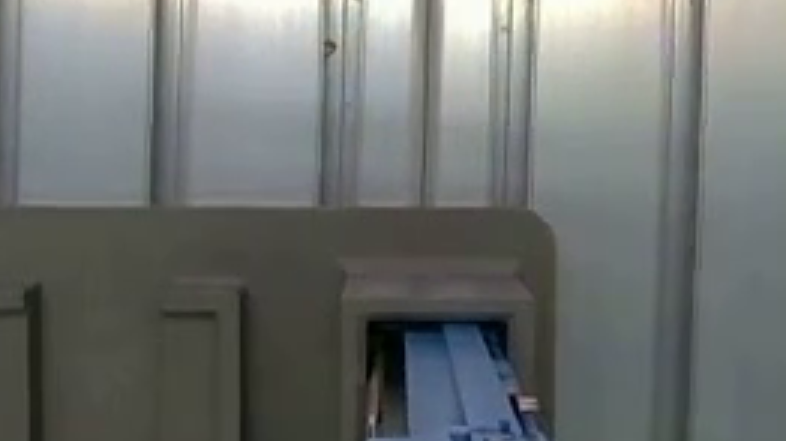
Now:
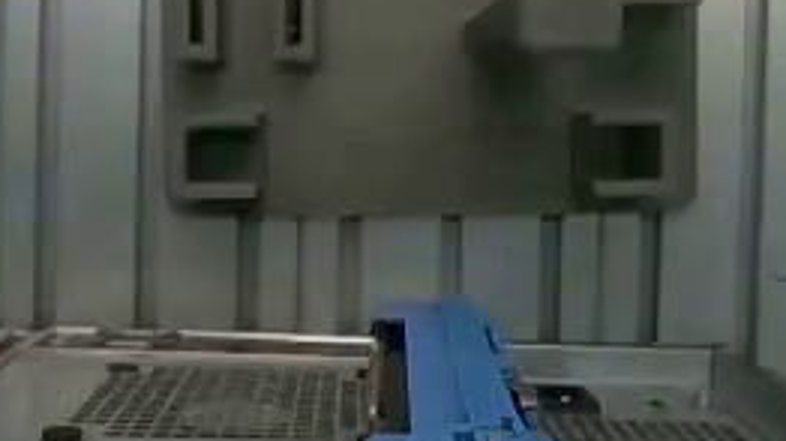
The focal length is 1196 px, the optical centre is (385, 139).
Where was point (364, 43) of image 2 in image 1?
out of view
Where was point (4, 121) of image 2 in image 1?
out of view
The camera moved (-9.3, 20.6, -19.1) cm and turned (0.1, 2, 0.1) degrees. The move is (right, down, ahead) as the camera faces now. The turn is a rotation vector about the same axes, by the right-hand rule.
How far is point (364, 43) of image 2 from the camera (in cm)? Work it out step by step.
Same point in image 1: out of view, so can't triangulate
Depth by eye ≈ 46.3 cm
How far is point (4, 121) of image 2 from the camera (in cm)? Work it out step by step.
Same point in image 1: out of view, so can't triangulate
Depth by eye ≈ 46.8 cm
